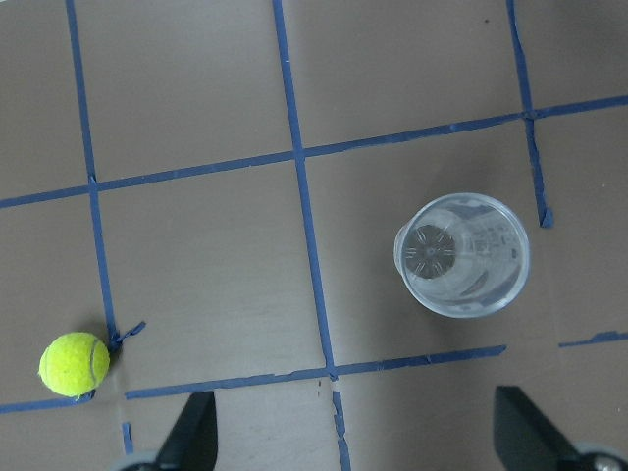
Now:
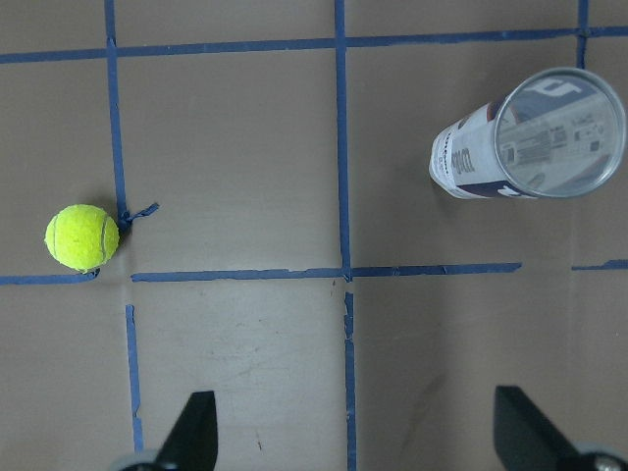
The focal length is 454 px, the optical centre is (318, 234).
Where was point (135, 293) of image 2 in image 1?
[130, 411]
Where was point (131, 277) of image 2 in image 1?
[125, 394]
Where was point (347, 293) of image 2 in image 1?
[334, 392]
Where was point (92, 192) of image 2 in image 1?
[84, 316]
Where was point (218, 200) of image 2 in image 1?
[200, 313]
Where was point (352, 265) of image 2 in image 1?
[336, 363]
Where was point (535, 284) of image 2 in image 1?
[523, 365]
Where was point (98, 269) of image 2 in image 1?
[93, 391]
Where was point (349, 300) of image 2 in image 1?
[337, 399]
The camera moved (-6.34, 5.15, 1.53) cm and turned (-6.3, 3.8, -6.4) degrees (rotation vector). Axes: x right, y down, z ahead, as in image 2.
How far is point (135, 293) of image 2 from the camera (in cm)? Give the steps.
Same point in image 1: (130, 411)
Lens distortion: small
With the camera's turn undone = (130, 411) rotated by (6.3, -3.8, 6.4) degrees = (85, 337)
Disparity in x = 85 - 135 = -50 px
Pixels from centre = 85 - 318 = -233 px
Depth = (focal length · move right - pixels from centre · move ahead) / disparity = (454 · (-6.34) - (-233) · 1.53) / (-50) = (-2878.36 - (-356.49)) / (-50) = -2521.87 / (-50) = 50.4 cm
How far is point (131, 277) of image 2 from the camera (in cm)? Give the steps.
Same point in image 1: (125, 394)
Lens distortion: small
With the camera's turn undone = (125, 394) rotated by (6.3, -3.8, 6.4) degrees = (81, 320)
Disparity in x = 81 - 131 = -50 px
Pixels from centre = 81 - 318 = -237 px
Depth = (focal length · move right - pixels from centre · move ahead) / disparity = (454 · (-6.34) - (-237) · 1.53) / (-50) = (-2878.36 - (-362.61)) / (-50) = -2515.75 / (-50) = 50.3 cm
